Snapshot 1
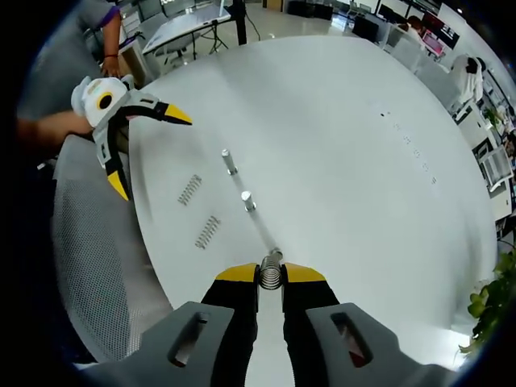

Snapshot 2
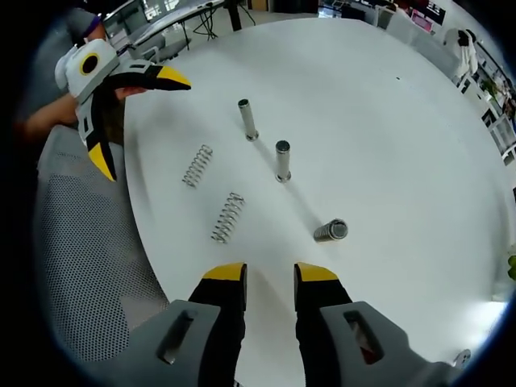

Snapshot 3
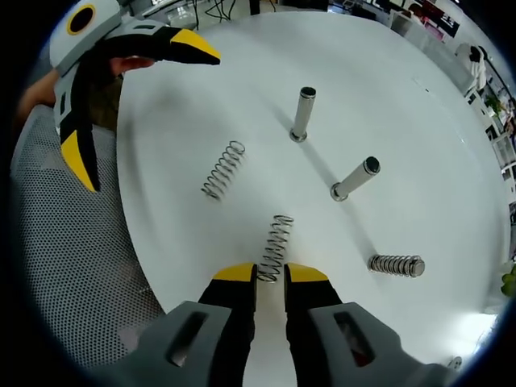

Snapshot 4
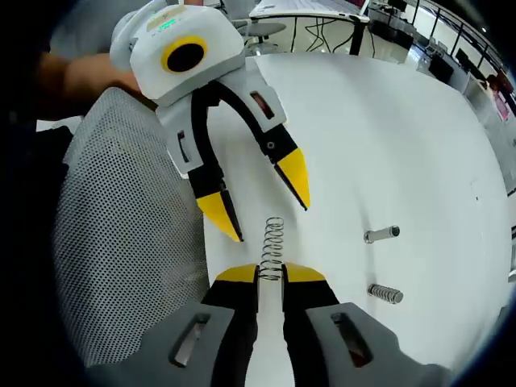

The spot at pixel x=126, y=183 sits 5.5 inches from the camera.
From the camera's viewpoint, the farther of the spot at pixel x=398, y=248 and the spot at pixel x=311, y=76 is the spot at pixel x=311, y=76.
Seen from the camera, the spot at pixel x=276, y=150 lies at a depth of 4.8 inches.
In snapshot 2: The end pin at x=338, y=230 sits 4.3 inches from the camera.
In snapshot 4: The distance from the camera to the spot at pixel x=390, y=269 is 6.3 inches.
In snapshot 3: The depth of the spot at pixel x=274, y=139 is 6.1 inches.
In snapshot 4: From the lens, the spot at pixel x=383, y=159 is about 8.5 inches away.
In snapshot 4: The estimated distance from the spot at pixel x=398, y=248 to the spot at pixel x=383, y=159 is 5.3 inches.
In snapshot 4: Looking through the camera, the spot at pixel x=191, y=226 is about 8.5 inches away.
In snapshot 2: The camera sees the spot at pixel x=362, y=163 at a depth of 7.1 inches.
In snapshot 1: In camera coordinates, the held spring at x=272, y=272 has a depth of 4.3 inches.
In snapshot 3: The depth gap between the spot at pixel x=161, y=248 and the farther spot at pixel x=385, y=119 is 1.5 inches.
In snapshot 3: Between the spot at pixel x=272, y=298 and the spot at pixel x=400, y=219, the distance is 5.5 inches.
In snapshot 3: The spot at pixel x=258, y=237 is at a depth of 5.1 inches.
